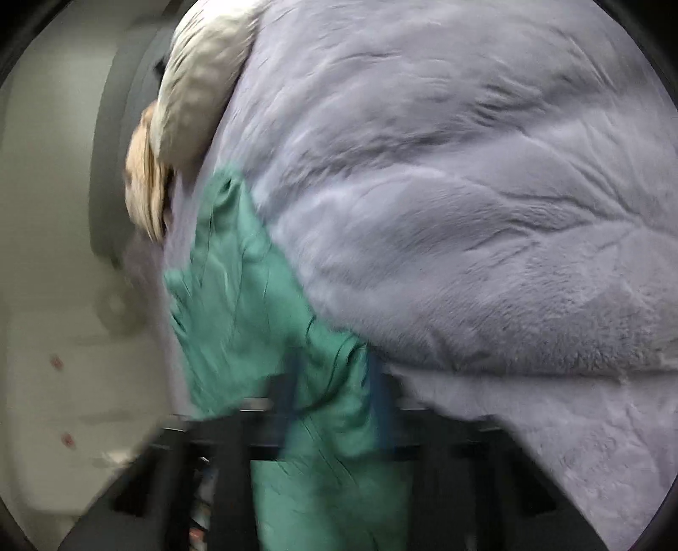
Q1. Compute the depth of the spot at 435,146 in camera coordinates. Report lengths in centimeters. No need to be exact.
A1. 9 cm.

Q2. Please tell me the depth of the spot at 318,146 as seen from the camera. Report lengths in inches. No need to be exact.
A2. 5 in.

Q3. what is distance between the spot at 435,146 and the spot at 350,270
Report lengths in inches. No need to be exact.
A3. 3 in.

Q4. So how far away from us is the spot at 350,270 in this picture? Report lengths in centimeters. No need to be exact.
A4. 13 cm.

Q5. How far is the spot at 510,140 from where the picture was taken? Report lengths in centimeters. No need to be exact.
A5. 7 cm.

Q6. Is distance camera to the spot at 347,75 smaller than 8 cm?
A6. No.

